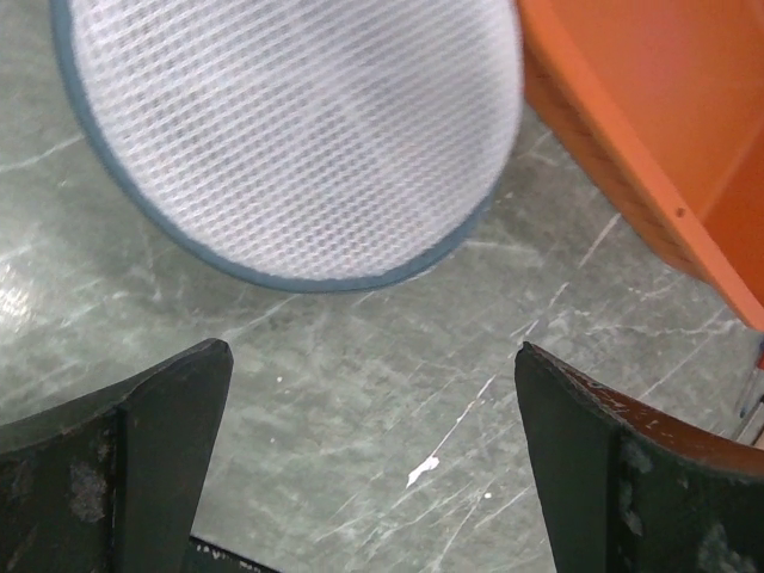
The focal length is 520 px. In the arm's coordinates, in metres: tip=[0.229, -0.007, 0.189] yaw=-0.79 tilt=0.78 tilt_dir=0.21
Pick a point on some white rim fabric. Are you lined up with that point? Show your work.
White rim fabric: pixel (306, 119)
Spot straight below the gripper: (306, 300)
Offset right in the image ~ 0.003 m
Offset up in the image ~ 0.066 m
Image right, in the arm's axes = (cos(yaw), sin(yaw)) = (cos(-0.79), sin(-0.79)) = (0.704, -0.710)
Image up, in the arm's axes = (-sin(yaw), cos(yaw)) = (0.710, 0.704)
Move = offset right * image right + offset up * image up = 0.003 * (0.704, -0.710) + 0.066 * (0.710, 0.704) = (0.049, 0.044) m
Target = tip + move = (0.229, -0.007) + (0.049, 0.044) = (0.278, 0.037) m
Distance to move = sqrt(0.049**2 + 0.044**2) = 0.066 m
Lined up (within 0.02 m)? 0.066 >= 0.02, so no
